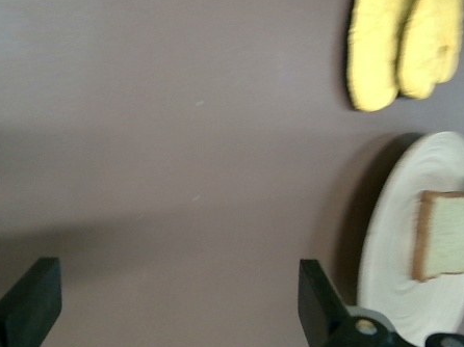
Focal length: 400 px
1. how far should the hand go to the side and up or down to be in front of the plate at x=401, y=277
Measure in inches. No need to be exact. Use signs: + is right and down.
[+10, +7]
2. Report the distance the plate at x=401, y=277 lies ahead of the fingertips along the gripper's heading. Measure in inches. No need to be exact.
13
